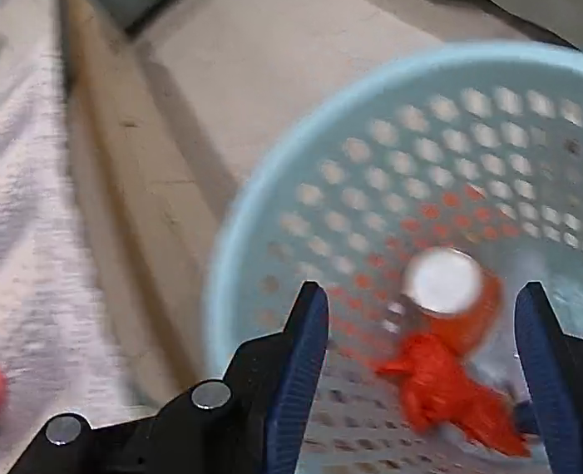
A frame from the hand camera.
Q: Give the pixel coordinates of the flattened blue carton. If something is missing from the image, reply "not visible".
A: not visible
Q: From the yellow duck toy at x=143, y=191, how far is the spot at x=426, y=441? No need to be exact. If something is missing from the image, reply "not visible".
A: not visible
